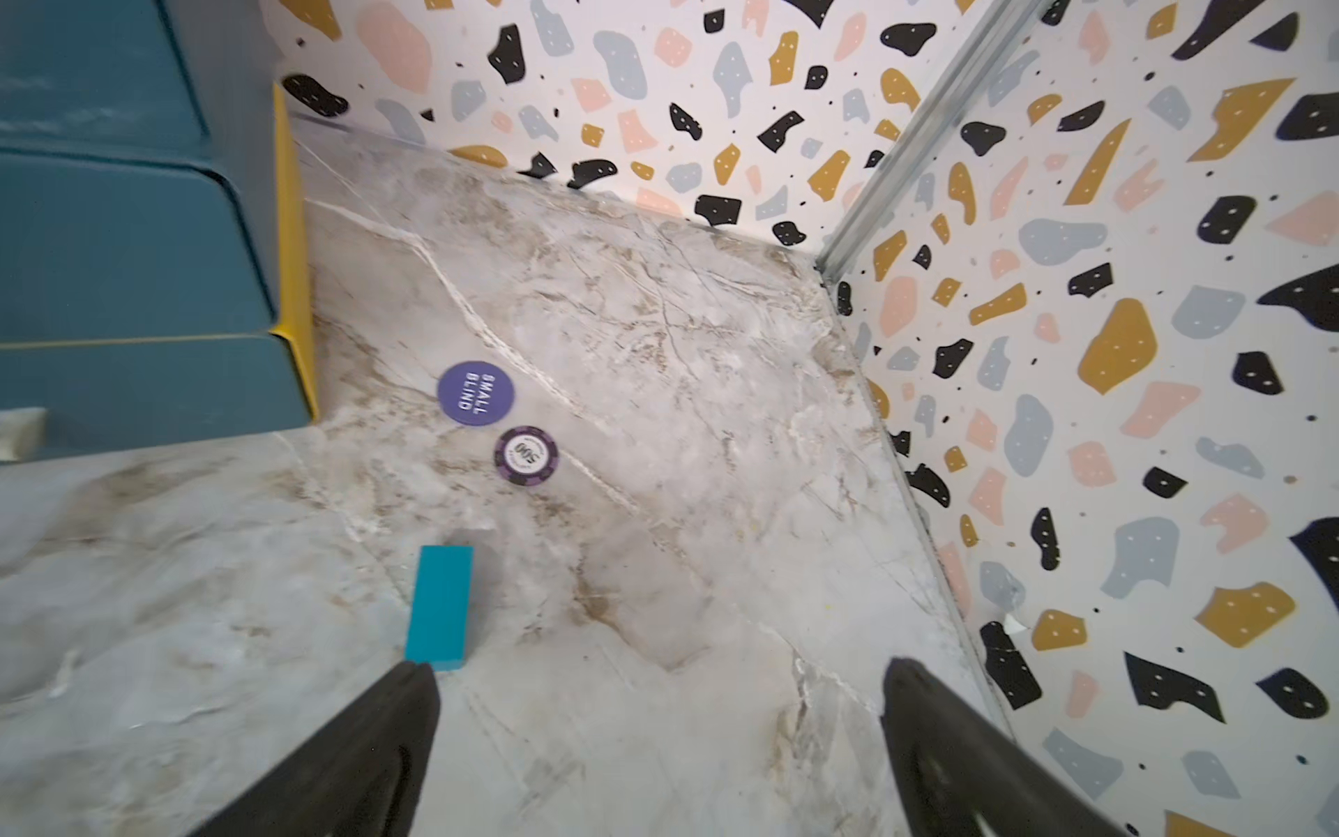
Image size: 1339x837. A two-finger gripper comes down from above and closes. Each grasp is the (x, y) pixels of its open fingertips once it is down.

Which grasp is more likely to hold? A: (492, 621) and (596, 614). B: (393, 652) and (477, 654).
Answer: B

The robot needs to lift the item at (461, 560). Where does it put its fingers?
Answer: [[388, 614], [490, 611]]

